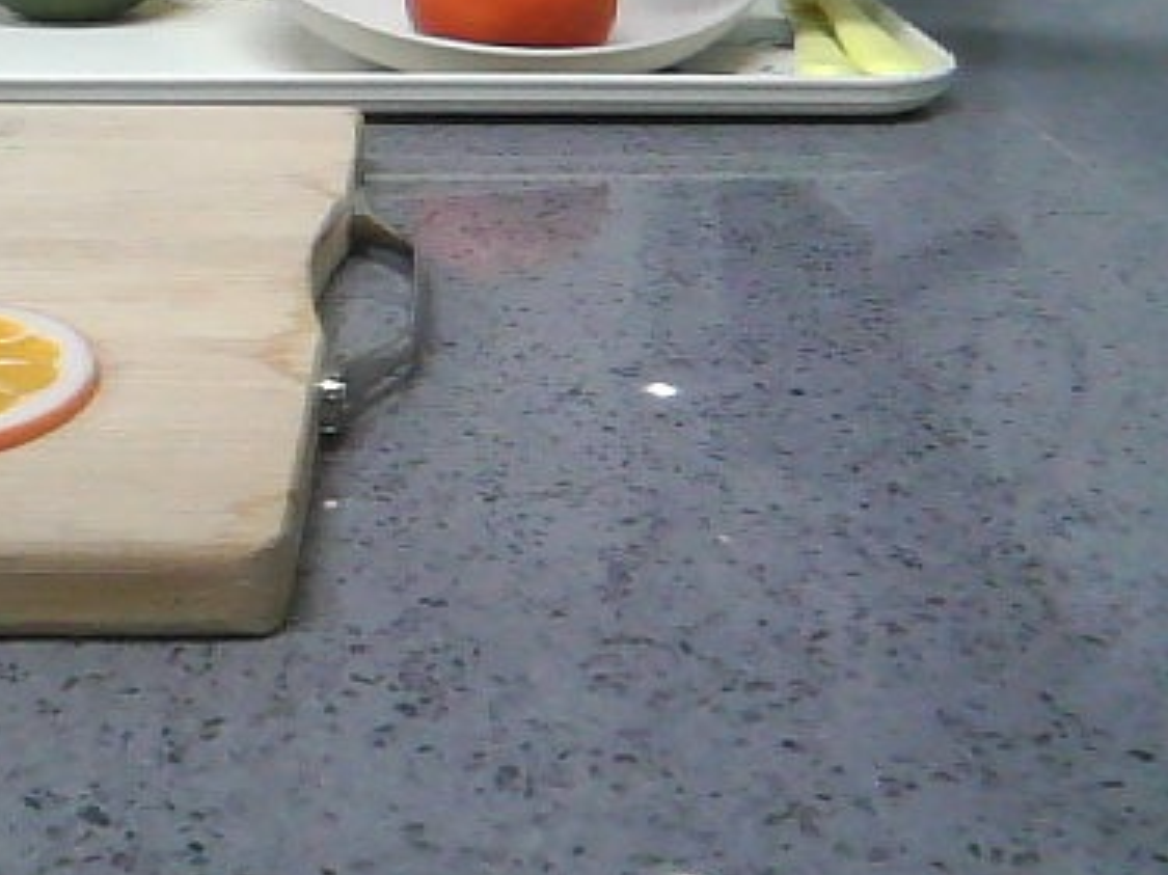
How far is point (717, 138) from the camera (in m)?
0.48
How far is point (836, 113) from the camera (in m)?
0.48
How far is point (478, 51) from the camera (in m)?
0.48
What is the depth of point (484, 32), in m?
0.48
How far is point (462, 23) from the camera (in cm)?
48.5
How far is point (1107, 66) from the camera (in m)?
0.82
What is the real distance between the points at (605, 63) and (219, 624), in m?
0.30
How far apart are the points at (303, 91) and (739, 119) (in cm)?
13.7
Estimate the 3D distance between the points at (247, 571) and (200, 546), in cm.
0.8
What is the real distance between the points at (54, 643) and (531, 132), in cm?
29.5
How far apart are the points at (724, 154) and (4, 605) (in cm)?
31.7
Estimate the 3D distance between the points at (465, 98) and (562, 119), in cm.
3.1
